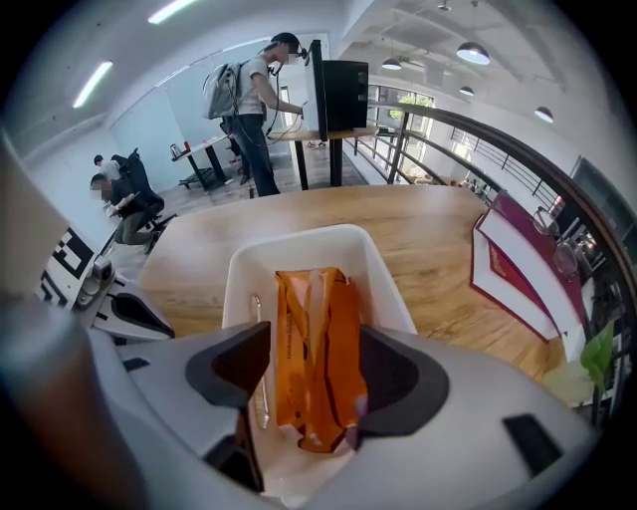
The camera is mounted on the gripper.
1. Which one is farther, camera-wise: the point at (252, 339) or the point at (429, 321)?
point at (429, 321)
2. Which one is farther, camera-wise: the point at (327, 166) or the point at (375, 255)?
point at (327, 166)
3. Which one is farther, camera-wise: the point at (323, 165) or the point at (277, 271)?
point at (323, 165)
